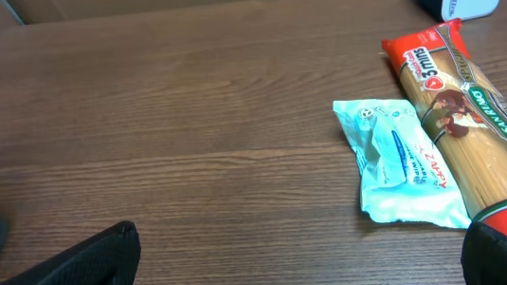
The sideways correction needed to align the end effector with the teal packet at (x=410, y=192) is 9 cm right.
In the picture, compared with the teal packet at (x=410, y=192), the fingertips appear lower.
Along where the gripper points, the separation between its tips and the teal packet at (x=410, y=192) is 12 cm.
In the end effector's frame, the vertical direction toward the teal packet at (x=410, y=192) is down.
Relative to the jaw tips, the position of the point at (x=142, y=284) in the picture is lower.
